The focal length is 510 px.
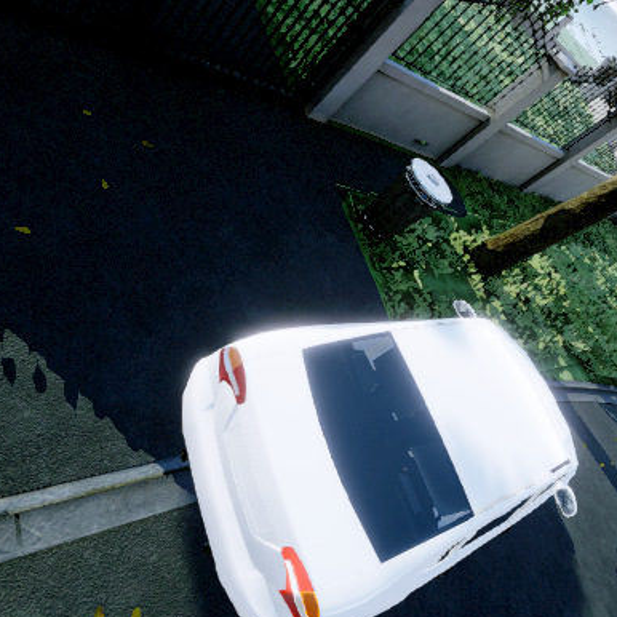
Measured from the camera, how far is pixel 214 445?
304 cm

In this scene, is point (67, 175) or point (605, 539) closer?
point (67, 175)

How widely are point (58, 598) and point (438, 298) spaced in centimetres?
552

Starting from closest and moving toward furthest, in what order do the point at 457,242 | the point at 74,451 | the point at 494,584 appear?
the point at 74,451, the point at 494,584, the point at 457,242

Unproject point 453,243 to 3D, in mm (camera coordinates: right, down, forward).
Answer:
(2196, -1036, 8068)

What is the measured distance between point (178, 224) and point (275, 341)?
1.80 meters

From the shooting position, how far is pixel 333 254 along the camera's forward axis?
5.81 meters

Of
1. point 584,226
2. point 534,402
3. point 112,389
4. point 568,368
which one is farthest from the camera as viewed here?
point 568,368

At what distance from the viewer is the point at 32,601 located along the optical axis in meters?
2.66

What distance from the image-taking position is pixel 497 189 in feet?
36.8

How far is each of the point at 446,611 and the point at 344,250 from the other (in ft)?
11.5

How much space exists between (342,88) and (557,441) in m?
4.95

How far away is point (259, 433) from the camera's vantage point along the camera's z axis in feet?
9.26

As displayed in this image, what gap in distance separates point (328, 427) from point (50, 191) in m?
2.66

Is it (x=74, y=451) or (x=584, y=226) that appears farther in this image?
(x=584, y=226)

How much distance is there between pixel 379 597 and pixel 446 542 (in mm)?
474

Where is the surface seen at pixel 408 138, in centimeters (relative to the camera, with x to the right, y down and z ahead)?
(169, -295, 871)

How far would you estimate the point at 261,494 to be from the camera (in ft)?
9.24

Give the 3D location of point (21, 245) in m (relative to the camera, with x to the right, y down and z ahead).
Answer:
(-1.98, -0.44, 3.33)

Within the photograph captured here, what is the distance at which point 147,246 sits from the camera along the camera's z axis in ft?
13.3

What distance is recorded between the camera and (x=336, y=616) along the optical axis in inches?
106

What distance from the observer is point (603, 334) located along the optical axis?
10907mm

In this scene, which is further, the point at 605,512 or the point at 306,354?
the point at 605,512
